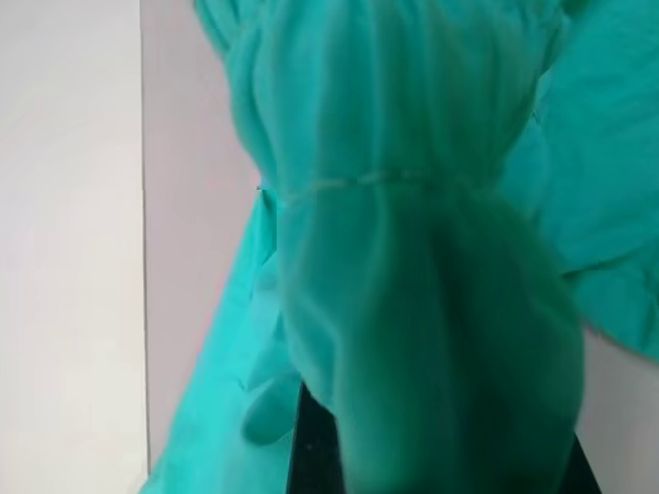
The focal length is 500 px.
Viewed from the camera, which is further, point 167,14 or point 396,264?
point 167,14

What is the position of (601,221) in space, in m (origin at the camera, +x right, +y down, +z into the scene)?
(0.092, -0.009, 0.161)

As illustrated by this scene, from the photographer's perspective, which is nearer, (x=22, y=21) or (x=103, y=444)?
(x=103, y=444)

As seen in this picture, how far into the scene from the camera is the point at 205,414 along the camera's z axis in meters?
0.201

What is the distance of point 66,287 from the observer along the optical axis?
12.35 inches

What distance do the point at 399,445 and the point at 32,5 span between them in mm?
552

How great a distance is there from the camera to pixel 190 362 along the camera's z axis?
0.806ft

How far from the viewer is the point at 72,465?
10.53 inches

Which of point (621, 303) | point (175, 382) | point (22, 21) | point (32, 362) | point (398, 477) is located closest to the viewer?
point (398, 477)

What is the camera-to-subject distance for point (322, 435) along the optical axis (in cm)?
7.8

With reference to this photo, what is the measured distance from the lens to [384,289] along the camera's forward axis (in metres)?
0.075

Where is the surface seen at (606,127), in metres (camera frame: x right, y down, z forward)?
(0.096, -0.042, 0.165)

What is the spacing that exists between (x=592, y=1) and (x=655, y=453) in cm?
17.3

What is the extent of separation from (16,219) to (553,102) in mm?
368

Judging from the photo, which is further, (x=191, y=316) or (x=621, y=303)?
(x=191, y=316)

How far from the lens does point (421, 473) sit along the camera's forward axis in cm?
6.8

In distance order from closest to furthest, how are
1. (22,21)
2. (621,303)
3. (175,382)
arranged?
1. (621,303)
2. (175,382)
3. (22,21)

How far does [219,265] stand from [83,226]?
0.125 meters

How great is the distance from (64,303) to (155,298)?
0.079 meters

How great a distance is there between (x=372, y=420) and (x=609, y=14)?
168mm

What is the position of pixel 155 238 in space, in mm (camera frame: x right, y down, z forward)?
(-100, -5, 285)

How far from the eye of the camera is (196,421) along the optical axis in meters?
0.203

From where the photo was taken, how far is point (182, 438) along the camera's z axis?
0.670 feet
